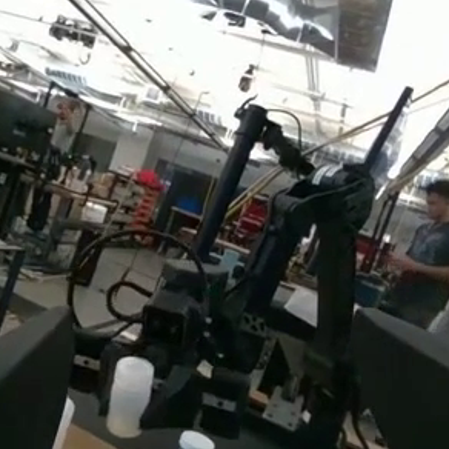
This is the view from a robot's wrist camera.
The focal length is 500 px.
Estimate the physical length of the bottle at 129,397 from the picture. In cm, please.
approx. 6.1 cm

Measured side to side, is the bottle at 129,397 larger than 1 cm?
yes

